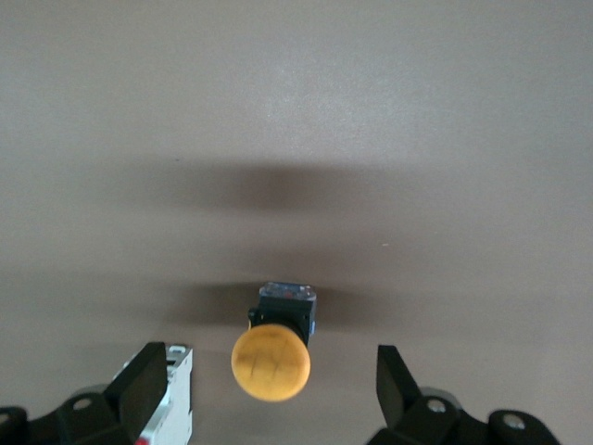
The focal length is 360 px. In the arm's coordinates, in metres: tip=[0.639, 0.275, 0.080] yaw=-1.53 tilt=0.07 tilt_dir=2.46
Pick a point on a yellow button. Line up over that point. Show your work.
Yellow button: at (271, 361)
Where the gripper would land: (276, 346)
Offset right in the image ≈ -0.002 m
Offset up in the image ≈ -0.007 m
Image right, in the arm's axes = (cos(yaw), sin(yaw)) = (cos(-1.53), sin(-1.53)) = (0.041, -0.999)
Image up, in the arm's axes = (-sin(yaw), cos(yaw)) = (0.999, 0.041)
Move = offset right × image right + offset up × image up = -0.002 × (0.041, -0.999) + (-0.007) × (0.999, 0.041) = (-0.007, 0.002) m
Goal = tip + move = (0.639, 0.275) + (-0.007, 0.002) = (0.632, 0.277) m
Distance to move = √((-0.007)² + 0.002²) = 0.007 m
Lined up before moving (within 0.02 m)? 0.007 < 0.02, so yes
